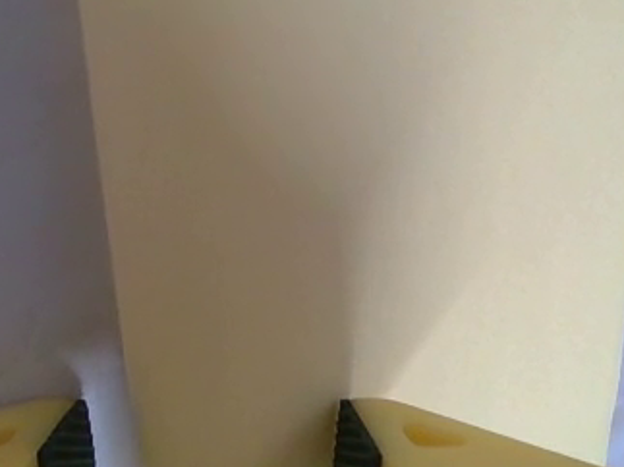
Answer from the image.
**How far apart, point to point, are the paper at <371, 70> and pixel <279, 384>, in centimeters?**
4.4 centimeters

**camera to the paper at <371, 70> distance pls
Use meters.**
0.095 meters

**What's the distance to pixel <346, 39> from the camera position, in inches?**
3.6 inches

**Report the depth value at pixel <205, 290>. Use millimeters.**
94 millimeters

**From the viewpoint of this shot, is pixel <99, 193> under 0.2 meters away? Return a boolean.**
true

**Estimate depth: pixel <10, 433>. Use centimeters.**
7.8 centimeters

